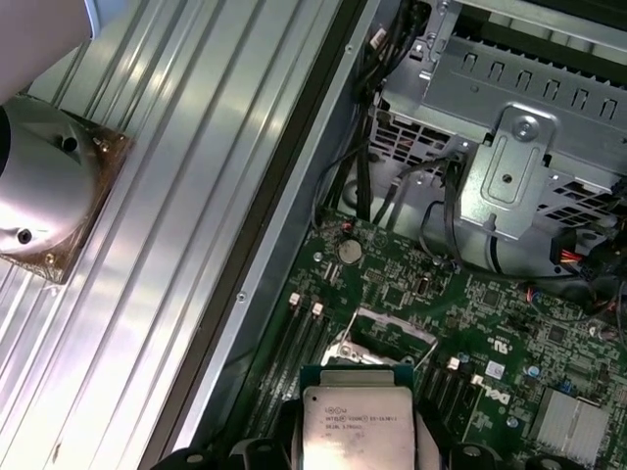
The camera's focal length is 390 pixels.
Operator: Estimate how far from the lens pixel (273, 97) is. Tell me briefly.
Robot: The camera is 35 cm from pixel (273, 97).
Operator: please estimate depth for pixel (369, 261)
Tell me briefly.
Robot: It's about 32 cm away.
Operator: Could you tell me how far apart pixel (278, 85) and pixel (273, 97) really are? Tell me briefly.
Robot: Just about 1 cm.
